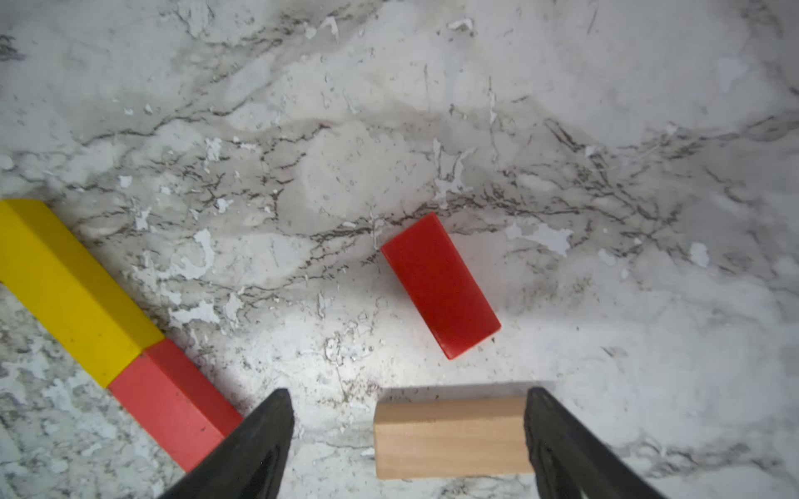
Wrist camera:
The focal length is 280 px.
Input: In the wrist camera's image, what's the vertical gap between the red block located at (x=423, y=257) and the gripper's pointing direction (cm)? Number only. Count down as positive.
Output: -2.7
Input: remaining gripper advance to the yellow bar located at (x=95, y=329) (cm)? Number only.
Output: 3.9
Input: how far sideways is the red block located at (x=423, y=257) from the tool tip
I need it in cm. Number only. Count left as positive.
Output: -0.9
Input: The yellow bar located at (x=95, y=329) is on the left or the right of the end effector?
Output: left
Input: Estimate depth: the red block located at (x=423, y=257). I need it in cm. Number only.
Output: 12.7
